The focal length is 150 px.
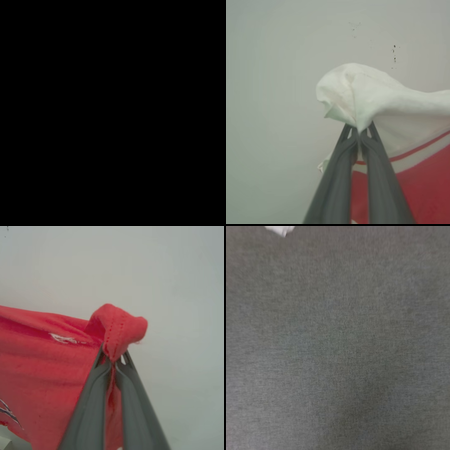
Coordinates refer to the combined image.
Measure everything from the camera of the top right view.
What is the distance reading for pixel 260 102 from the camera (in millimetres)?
349

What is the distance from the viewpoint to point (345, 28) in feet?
1.128

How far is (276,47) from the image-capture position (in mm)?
349

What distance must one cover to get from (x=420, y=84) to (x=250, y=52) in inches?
15.36

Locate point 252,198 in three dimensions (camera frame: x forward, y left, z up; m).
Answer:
(0.368, 0.185, -0.189)

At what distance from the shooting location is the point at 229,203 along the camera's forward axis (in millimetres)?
374

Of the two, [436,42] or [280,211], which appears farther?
[280,211]

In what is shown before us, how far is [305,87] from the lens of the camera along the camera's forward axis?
346 mm

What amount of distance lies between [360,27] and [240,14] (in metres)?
0.273

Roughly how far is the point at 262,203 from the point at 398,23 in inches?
20.31

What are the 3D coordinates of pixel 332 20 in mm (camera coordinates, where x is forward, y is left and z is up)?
(345, 14, 209)

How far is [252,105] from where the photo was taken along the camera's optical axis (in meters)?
0.350

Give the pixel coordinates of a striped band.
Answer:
(432, 144)

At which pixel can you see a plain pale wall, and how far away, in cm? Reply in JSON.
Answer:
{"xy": [229, 78], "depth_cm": 35.8}

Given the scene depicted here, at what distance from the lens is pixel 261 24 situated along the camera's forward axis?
1.183ft

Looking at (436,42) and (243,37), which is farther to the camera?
(243,37)

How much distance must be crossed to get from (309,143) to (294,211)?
0.535 feet

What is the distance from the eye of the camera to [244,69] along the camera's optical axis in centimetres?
35.6
